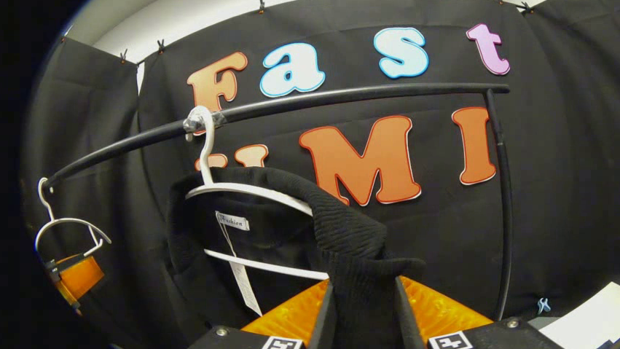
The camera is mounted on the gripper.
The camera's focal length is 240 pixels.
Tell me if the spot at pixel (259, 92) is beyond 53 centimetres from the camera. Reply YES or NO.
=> YES
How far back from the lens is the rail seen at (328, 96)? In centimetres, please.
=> 26.2 centimetres
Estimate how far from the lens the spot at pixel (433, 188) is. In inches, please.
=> 29.1 inches
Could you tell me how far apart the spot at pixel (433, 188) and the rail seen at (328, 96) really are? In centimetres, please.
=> 65.3 centimetres
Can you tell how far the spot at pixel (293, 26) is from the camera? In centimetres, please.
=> 79.2 centimetres
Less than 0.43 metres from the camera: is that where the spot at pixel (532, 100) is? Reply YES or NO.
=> NO
